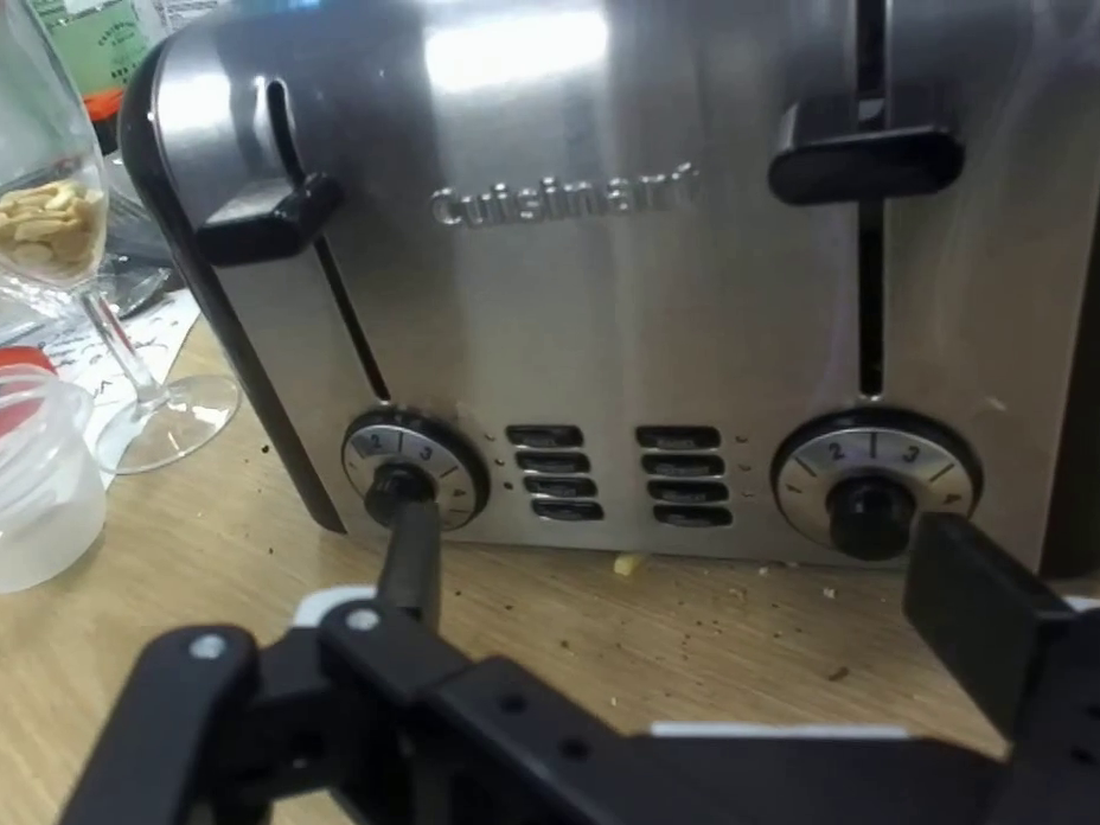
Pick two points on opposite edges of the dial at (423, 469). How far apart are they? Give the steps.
Real span: about 4.9 cm
Opposite edges: (342, 456), (487, 480)
Span in the image = sqrt((487 - 342)^2 + (480 - 456)^2) = 147 px
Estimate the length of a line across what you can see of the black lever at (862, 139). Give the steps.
Real span: about 1.9 cm
Opposite edges: (858, 104), (870, 200)
Span in the image = sqrt((870 - 858)^2 + (200 - 104)^2) = 97 px
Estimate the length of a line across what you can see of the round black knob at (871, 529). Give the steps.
Real span: about 2.1 cm
Opposite edges: (871, 475), (871, 560)
Span in the image = 560 - 475 = 85 px
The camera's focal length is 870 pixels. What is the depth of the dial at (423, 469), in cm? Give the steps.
Distance = focal length * real span / span in the image = 870 * 4.9 / 147 = 29.0 cm
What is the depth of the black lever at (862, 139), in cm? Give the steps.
Distance = focal length * real span / span in the image = 870 * 1.9 / 97 = 17.0 cm
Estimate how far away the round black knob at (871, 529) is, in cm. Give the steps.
Distance = focal length * real span / span in the image = 870 * 2.1 / 85 = 21.5 cm
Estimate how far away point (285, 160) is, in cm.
22.7
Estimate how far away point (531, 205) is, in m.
0.21
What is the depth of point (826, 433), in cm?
22.1
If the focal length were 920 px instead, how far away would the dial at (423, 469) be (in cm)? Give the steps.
Distance = focal length * real span / span in the image = 920 * 4.9 / 147 = 30.7 cm
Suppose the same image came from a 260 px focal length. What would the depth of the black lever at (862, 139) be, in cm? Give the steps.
Distance = focal length * real span / span in the image = 260 * 1.9 / 97 = 5.1 cm
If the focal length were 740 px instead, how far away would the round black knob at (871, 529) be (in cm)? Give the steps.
Distance = focal length * real span / span in the image = 740 * 2.1 / 85 = 18.3 cm
